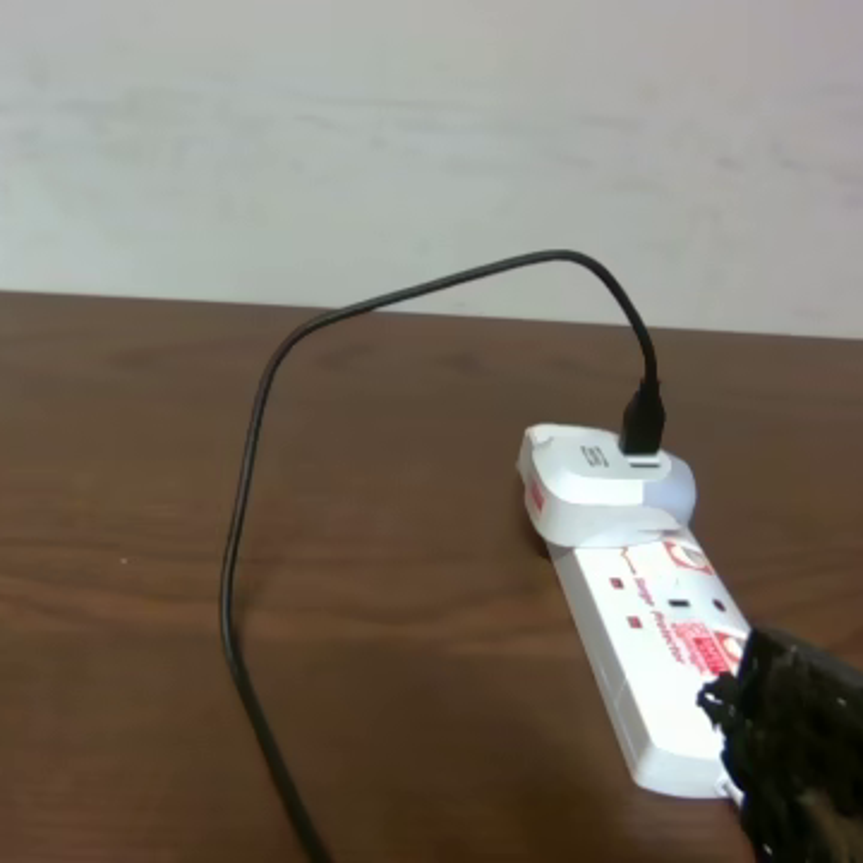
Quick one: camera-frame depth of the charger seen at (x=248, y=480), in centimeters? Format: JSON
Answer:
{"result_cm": 36.4}
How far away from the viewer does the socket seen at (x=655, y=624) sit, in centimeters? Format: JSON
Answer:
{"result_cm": 29.9}
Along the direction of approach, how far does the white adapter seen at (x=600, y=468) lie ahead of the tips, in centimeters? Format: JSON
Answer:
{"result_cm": 22.5}
